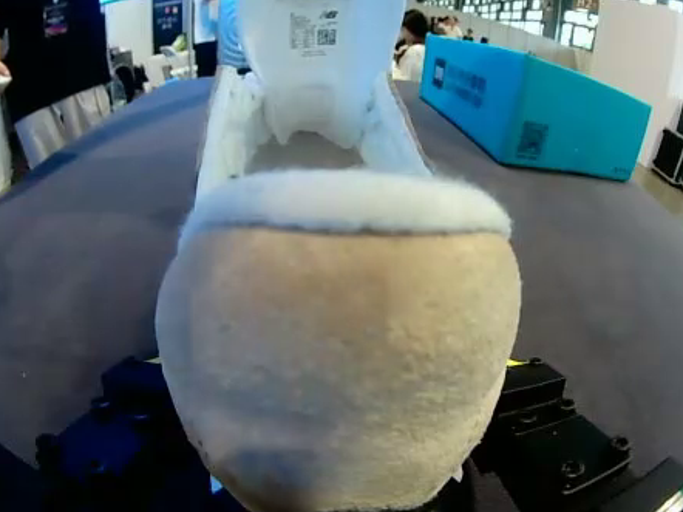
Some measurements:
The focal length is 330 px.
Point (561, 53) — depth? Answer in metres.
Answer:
~3.781 metres
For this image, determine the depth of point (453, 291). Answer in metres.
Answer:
~0.046 metres
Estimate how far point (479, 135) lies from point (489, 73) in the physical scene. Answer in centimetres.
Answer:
~8.8 centimetres
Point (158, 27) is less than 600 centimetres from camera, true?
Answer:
yes
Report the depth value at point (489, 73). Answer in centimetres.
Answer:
~34.5 centimetres
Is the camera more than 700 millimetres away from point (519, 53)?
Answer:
no
